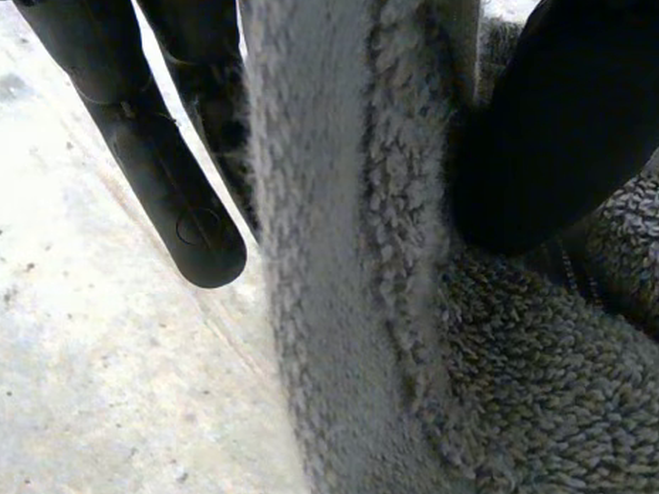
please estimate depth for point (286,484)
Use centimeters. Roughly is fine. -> approximately 59 cm
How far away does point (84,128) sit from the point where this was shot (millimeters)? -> approximately 766 mm
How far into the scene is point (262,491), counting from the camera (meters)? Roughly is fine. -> approximately 0.58 m
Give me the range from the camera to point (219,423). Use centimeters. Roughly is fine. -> approximately 61 cm
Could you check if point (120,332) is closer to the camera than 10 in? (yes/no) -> no
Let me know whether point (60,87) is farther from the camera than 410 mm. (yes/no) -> yes
